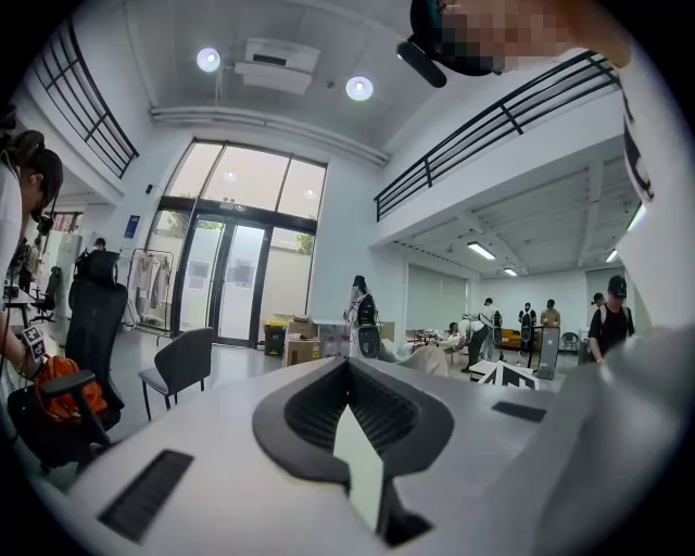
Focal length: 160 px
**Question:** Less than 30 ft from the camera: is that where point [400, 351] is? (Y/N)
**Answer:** Y

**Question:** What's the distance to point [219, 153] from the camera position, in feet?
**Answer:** 9.1 ft

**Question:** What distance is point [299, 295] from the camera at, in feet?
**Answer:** 10.9 ft

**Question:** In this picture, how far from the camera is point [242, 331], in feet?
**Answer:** 9.2 ft

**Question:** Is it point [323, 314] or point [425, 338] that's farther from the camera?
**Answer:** Point [425, 338]

